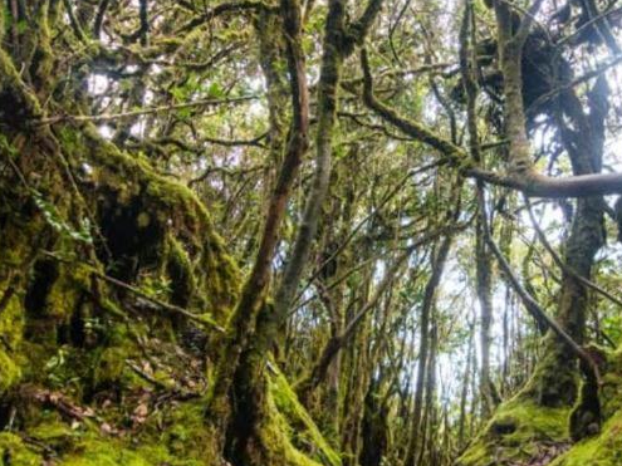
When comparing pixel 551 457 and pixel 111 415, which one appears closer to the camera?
pixel 111 415

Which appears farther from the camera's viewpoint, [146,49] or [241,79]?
[241,79]

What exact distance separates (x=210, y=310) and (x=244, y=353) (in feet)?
4.62

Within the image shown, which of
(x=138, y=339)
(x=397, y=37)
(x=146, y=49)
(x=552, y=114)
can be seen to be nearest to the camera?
(x=138, y=339)

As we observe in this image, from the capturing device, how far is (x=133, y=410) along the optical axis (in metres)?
3.66

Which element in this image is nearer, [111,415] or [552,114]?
[111,415]

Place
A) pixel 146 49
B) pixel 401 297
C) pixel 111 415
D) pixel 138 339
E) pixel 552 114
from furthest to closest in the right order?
pixel 401 297
pixel 552 114
pixel 146 49
pixel 138 339
pixel 111 415

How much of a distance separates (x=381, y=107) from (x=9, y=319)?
2.98 metres

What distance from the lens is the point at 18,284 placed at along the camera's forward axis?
11.5ft

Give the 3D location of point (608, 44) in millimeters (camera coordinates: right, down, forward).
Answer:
(3060, -1941, 5778)

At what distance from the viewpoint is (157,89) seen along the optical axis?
6.35 metres

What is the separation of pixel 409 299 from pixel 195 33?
213 inches

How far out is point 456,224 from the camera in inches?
261

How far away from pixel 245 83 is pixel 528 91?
13.0 ft

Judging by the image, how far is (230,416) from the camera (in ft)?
12.0

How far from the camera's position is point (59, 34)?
4.80 metres

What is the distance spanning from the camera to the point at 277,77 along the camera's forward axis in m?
4.56

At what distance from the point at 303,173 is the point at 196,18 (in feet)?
11.4

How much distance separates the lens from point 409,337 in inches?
471

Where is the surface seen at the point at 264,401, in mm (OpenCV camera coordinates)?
(-269, 1045, 3787)

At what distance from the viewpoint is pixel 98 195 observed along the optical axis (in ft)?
15.1

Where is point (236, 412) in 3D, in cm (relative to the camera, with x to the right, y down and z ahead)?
(-42, 108, 368)

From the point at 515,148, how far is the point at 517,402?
3.13 meters
